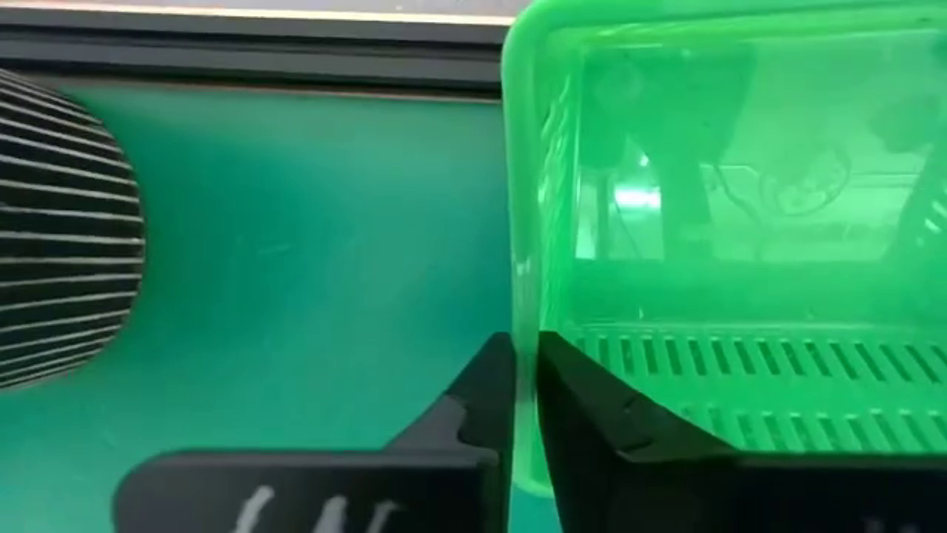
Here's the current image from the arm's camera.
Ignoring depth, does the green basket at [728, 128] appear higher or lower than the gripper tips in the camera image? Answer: higher
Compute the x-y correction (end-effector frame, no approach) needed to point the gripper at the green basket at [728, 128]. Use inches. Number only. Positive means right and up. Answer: [+2.7, +1.8]
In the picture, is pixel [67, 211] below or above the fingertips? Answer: above
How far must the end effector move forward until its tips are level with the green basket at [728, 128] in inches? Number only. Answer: 2.5
